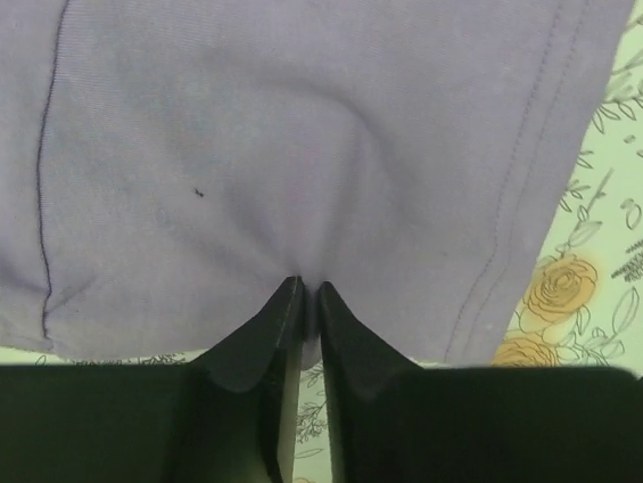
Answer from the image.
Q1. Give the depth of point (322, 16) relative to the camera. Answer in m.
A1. approx. 0.117 metres

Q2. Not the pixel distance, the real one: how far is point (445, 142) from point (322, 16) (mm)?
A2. approx. 51 millimetres

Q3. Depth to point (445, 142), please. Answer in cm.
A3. approx. 13.4 centimetres

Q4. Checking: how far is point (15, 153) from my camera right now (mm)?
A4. approx. 128 millimetres

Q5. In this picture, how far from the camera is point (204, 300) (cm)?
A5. approx. 15.5 centimetres

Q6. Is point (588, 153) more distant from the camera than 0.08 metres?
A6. yes

